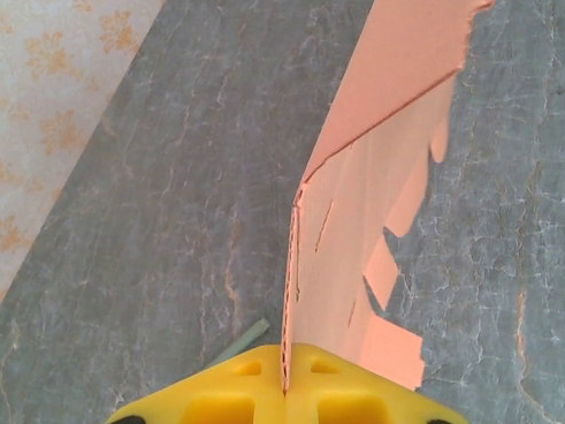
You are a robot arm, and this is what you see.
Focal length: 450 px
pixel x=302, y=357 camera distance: 0.08 metres
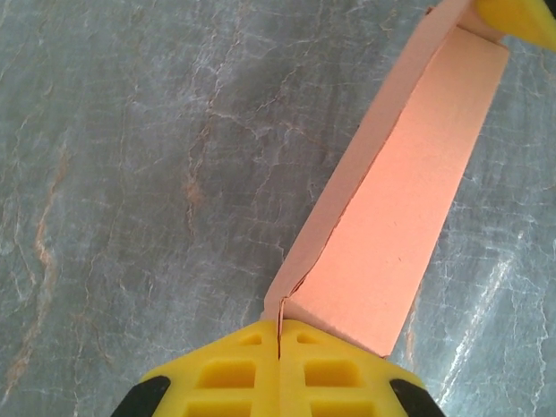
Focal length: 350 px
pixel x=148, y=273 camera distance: 0.24 metres
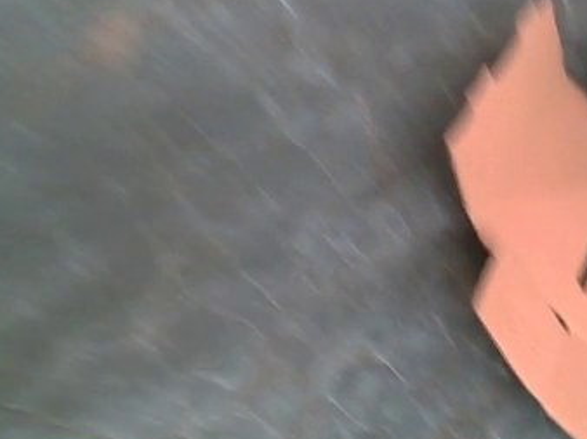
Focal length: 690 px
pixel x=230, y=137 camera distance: 0.22 metres
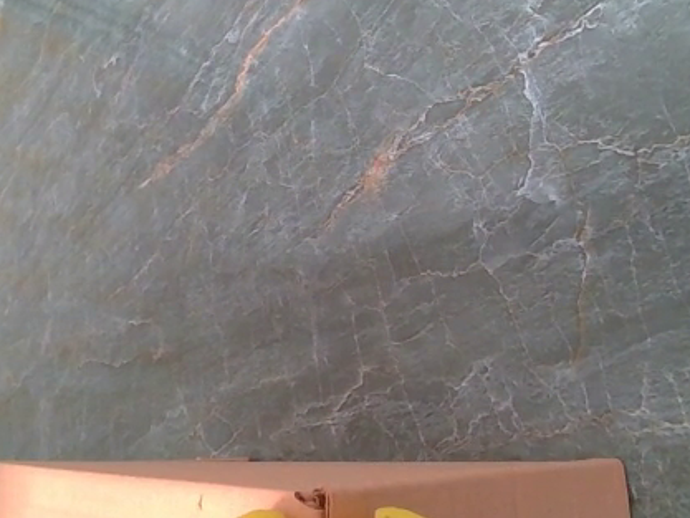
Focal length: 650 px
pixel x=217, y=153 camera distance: 0.32 metres
